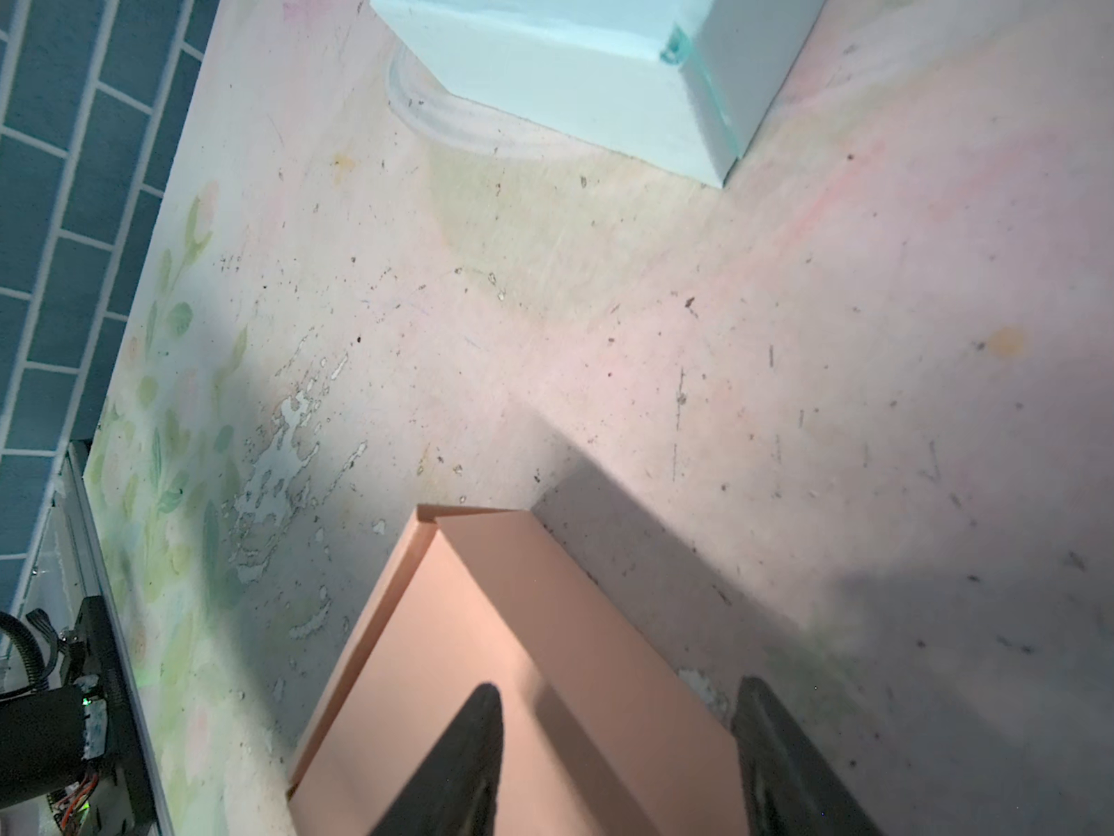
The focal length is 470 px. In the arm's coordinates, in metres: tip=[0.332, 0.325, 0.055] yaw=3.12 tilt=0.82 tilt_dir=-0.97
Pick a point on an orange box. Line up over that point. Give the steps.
Orange box: pixel (583, 788)
Spot straight below the gripper: (685, 657)
Error right in the image ≈ -0.005 m
Error up in the image ≈ -0.014 m
Image right, in the arm's axes = (cos(yaw), sin(yaw)) = (cos(3.12), sin(3.12)) = (-1.000, 0.022)
Image up, in the arm's axes = (-sin(yaw), cos(yaw)) = (-0.022, -1.000)
Move = error right × image right + error up × image up = -0.005 × (-1.000, 0.022) + (-0.014) × (-0.022, -1.000) = (0.005, 0.014) m
Target = tip + move = (0.332, 0.325) + (0.005, 0.014) = (0.337, 0.339) m
Distance to move = √(0.005² + 0.014²) = 0.015 m
Already lined up (within 0.02 m)? 0.015 < 0.02, so yes
